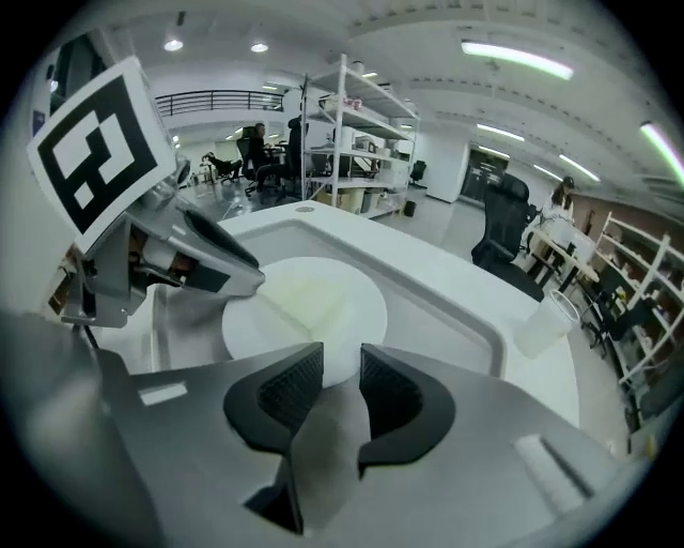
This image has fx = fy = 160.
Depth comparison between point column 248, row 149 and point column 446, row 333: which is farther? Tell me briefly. I'd go with point column 248, row 149.
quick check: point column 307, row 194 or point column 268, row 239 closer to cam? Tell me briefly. I'd say point column 268, row 239.
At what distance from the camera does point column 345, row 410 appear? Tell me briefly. Its depth is about 0.08 metres.
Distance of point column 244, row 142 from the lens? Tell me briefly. Depth: 2.04 metres.
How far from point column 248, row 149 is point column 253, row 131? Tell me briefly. My estimate is 0.31 metres.
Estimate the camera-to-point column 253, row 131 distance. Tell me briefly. The depth is 1.94 metres.
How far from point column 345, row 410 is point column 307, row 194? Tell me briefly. ~2.10 metres
